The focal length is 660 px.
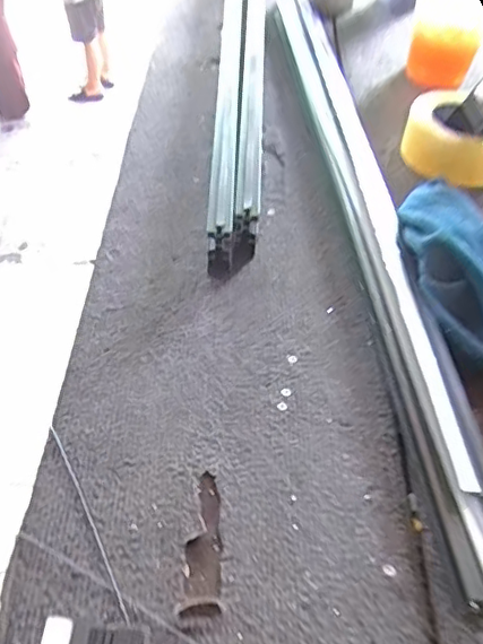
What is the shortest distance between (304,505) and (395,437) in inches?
3.51

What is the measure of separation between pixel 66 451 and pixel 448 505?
10.33 inches

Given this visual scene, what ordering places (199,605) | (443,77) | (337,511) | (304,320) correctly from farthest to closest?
(443,77), (304,320), (337,511), (199,605)

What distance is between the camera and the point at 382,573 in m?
0.408

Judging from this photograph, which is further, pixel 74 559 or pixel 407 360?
pixel 407 360

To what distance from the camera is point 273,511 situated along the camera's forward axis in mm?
436

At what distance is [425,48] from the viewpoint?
839 millimetres

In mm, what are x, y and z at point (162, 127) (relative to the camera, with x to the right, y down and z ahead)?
(-91, -224, 761)

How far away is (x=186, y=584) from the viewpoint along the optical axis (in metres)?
0.399

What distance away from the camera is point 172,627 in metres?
0.380

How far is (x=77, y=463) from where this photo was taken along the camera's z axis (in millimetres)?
454

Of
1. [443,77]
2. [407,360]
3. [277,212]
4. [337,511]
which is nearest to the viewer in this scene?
[337,511]

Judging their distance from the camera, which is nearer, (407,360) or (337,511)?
(337,511)

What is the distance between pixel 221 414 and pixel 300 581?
0.136 m

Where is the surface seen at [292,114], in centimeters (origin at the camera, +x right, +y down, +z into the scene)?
(6.0, -24.4, 77.9)

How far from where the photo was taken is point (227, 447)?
46.8 centimetres

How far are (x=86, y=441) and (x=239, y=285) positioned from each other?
206 mm

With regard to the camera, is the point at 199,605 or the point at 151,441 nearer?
the point at 199,605

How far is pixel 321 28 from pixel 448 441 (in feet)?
2.308

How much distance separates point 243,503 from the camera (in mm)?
439

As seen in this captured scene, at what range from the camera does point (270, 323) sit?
0.559 m

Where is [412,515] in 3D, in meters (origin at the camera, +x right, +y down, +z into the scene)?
(0.115, 0.131, 0.440)
